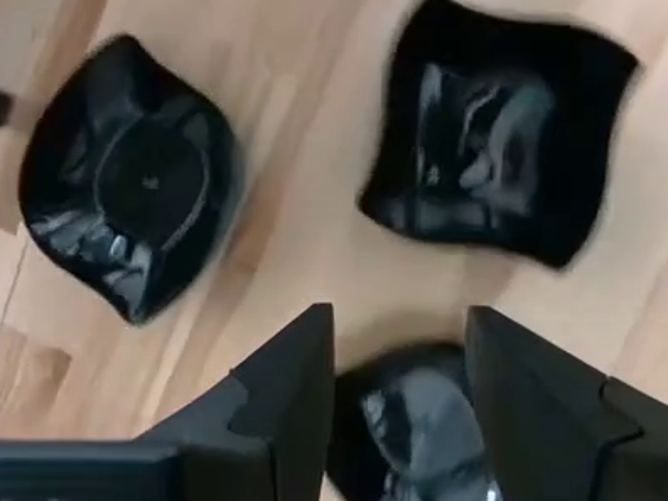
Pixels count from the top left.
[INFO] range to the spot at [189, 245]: 22.4 cm.
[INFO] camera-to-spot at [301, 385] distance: 7.2 cm.
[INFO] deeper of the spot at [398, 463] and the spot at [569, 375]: The spot at [398, 463].
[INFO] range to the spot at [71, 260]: 22.8 cm.
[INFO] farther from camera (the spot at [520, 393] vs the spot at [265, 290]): The spot at [265, 290].
